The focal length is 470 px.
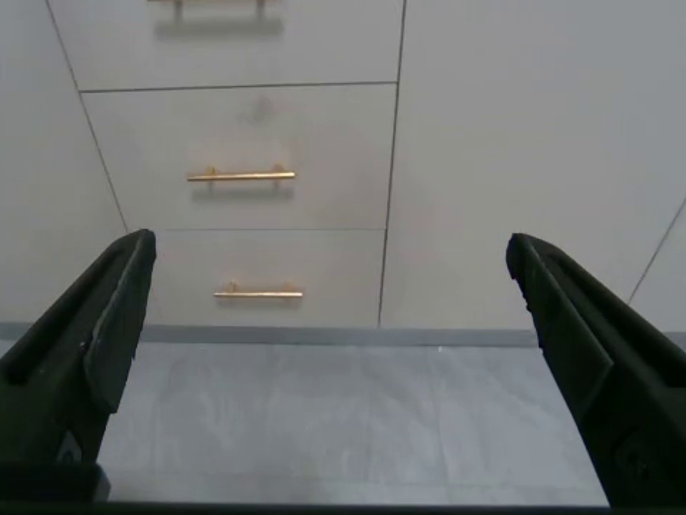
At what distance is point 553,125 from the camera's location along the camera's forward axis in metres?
0.616

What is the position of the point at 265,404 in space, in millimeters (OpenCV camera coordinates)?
(-142, 263, 833)

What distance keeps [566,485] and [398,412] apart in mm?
272

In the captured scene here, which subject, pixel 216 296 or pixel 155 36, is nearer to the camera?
pixel 155 36

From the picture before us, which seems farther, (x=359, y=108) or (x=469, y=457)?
(x=469, y=457)

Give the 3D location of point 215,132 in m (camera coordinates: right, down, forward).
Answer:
(-0.168, -0.163, 0.599)

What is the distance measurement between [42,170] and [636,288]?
96.3cm

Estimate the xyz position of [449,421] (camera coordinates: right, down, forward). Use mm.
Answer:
(178, 278, 817)

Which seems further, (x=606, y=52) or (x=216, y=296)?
(x=216, y=296)

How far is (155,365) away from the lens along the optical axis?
889 mm

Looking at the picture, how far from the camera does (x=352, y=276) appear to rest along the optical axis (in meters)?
0.780

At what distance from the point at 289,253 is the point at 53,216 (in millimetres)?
370

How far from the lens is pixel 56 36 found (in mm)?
513

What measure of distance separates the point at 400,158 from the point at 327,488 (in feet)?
1.691

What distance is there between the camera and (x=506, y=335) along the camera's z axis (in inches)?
35.71

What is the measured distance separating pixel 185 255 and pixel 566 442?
2.274ft

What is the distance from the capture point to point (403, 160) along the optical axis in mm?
639

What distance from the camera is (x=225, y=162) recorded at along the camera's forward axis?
0.630 meters

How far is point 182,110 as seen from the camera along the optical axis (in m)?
0.578

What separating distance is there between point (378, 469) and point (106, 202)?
0.594 m

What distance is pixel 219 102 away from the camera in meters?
0.573
